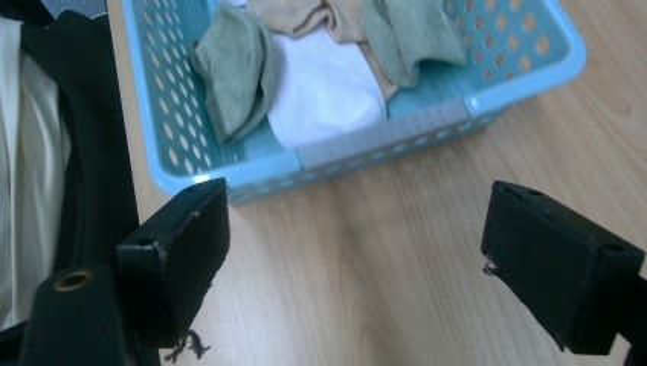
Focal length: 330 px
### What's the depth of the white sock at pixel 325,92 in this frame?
around 220 mm

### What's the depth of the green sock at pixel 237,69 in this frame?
around 220 mm

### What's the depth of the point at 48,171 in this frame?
around 241 mm

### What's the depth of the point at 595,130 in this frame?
around 231 mm

